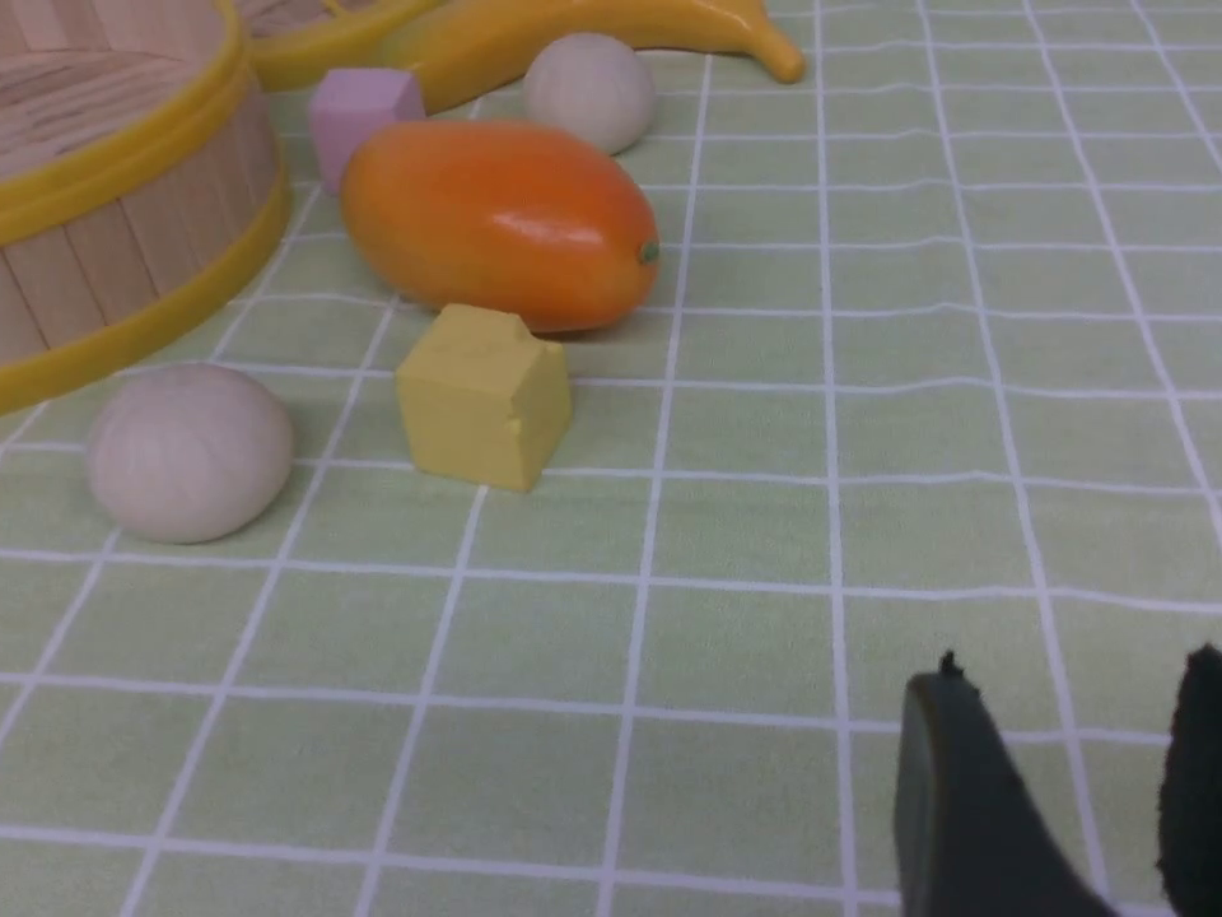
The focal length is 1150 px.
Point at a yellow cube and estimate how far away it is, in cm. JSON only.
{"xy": [484, 396], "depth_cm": 29.9}
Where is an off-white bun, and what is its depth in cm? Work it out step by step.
Pixel: (187, 450)
Opposite edges: (189, 363), (189, 543)
Apparent span = 543 - 363 = 180 px
True span ~ 4.8 cm
Distance from the camera = focal length * true span / apparent span = 1150 * 4.8 / 180 = 30.7 cm
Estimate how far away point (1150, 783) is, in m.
0.243
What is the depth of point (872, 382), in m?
0.345
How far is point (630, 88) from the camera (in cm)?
44.2
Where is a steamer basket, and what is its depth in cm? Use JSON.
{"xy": [9, 217], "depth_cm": 32.7}
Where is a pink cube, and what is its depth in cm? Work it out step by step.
Pixel: (362, 110)
Opposite edges: (314, 147), (405, 71)
Apparent span = sqrt((405 - 314)**2 + (147 - 71)**2) = 119 px
True span ~ 4.4 cm
Distance from the camera = focal length * true span / apparent span = 1150 * 4.4 / 119 = 42.5 cm
